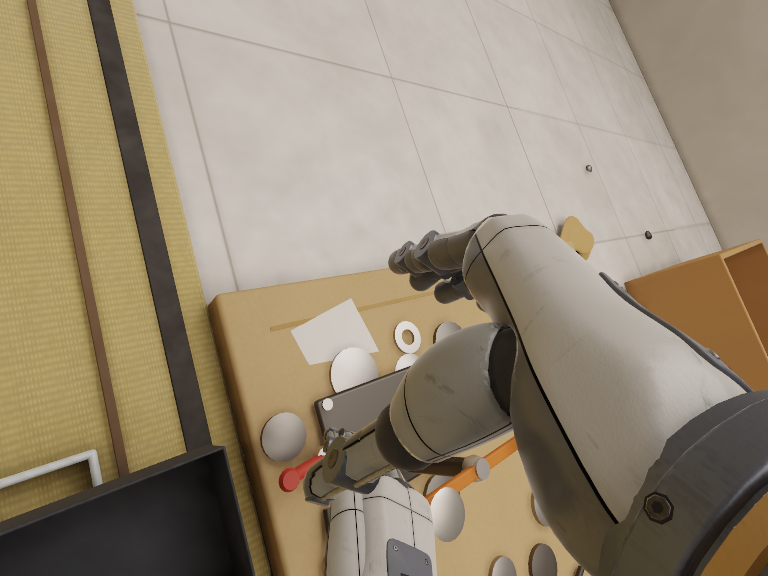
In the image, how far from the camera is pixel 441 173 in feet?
3.21

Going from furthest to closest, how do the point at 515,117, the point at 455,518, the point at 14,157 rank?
the point at 515,117 > the point at 14,157 > the point at 455,518

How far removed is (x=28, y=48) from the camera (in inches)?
20.47

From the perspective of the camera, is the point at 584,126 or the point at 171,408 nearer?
the point at 171,408

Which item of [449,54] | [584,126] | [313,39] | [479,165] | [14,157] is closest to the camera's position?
[14,157]

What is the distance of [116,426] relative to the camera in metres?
0.45

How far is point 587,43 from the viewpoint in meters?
2.02

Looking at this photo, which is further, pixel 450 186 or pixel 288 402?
pixel 450 186

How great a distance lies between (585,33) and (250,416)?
2473mm

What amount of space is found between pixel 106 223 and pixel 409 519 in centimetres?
51.4

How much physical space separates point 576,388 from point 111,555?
1.623ft

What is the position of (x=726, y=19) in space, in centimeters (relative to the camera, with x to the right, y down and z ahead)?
(187.9, -147.3, 215.6)

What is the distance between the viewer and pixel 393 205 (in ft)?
2.77

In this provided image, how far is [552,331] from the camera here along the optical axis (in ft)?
0.28

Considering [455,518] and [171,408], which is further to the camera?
[171,408]

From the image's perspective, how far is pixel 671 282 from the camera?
50.42 inches

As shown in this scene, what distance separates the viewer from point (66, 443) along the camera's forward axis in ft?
1.39

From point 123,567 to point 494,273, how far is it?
0.48 m

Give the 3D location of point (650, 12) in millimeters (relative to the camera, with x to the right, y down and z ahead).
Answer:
(1634, -1689, 2410)

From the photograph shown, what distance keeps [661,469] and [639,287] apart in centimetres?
154.1

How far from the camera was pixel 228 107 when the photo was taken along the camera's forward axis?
2.244 ft

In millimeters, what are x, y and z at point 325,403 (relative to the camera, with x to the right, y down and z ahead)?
(-81, 159, 541)

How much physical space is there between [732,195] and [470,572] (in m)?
2.65
